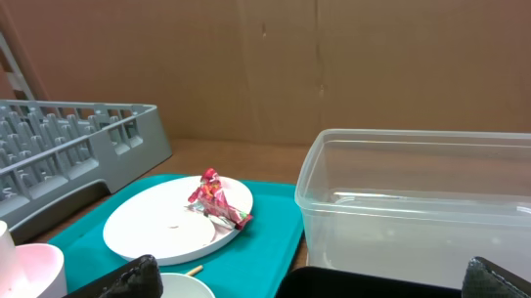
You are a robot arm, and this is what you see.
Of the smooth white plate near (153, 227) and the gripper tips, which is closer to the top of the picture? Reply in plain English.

The smooth white plate near (153, 227) is closer to the top edge than the gripper tips.

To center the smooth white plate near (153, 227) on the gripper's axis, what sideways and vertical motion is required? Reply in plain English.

Aligning the claw with the smooth white plate near (153, 227) in the gripper's frame takes 20.8 cm left and 18.4 cm down.

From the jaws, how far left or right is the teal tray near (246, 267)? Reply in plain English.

To be in line with the teal tray near (246, 267), the fingertips should slide 7.1 cm left.

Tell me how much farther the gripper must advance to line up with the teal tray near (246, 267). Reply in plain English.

The gripper's remaining advance to be level with the teal tray near (246, 267) is 19.6 cm.

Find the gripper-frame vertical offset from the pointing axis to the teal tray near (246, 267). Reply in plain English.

The up/down offset of the teal tray near (246, 267) from the tool axis, in gripper coordinates, is 18.5 cm down.

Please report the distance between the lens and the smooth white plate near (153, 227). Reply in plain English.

Seen from the camera, the smooth white plate near (153, 227) lies at a depth of 41.4 cm.

